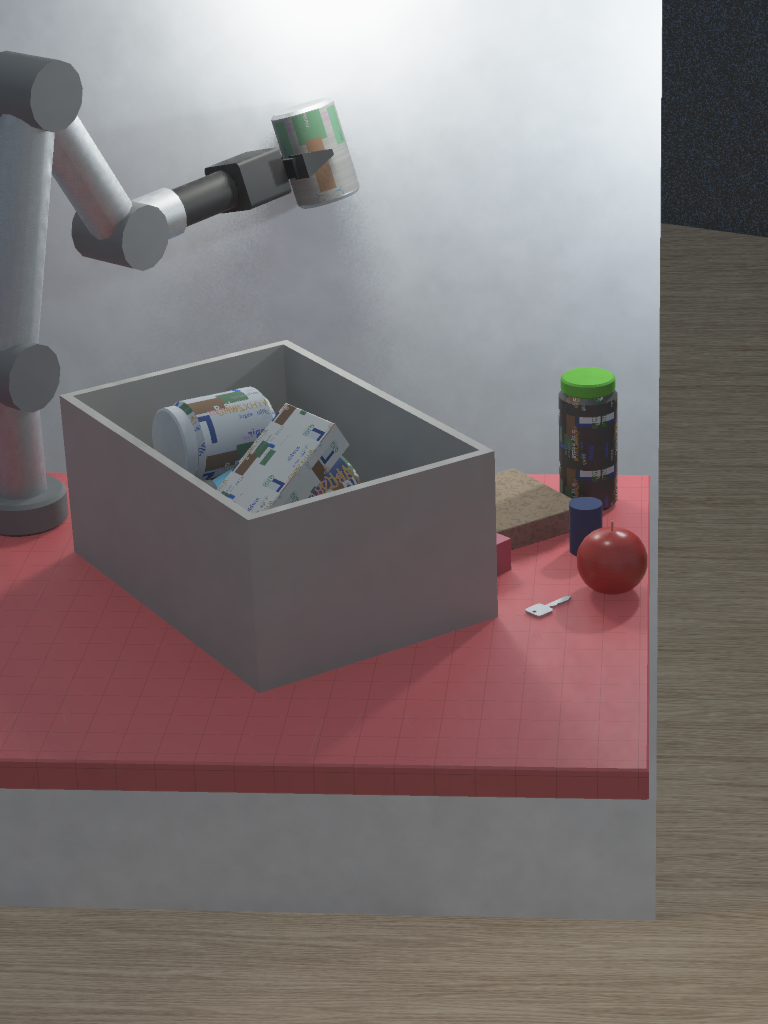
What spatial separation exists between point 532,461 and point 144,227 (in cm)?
61.3

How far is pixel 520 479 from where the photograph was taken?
103.29 inches

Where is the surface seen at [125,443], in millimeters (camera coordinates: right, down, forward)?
(-244, -65, 2381)

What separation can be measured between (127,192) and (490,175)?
42.6 cm

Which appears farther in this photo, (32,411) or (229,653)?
(32,411)

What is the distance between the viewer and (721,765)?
3.64m

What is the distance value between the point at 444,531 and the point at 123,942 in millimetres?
1174

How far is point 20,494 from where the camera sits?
2.60 m

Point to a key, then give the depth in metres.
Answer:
[545,609], 2.389 metres

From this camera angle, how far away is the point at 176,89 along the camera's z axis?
289.3cm

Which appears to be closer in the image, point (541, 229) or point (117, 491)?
point (117, 491)

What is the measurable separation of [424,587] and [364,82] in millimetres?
781

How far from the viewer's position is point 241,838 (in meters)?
3.29

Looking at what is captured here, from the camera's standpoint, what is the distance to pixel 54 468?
3.10m

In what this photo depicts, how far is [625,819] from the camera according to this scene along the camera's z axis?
3.22 metres

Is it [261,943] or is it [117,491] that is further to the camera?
[261,943]

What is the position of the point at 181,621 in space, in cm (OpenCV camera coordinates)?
(-19.0, 10.3, 237.1)

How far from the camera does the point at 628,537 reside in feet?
7.87
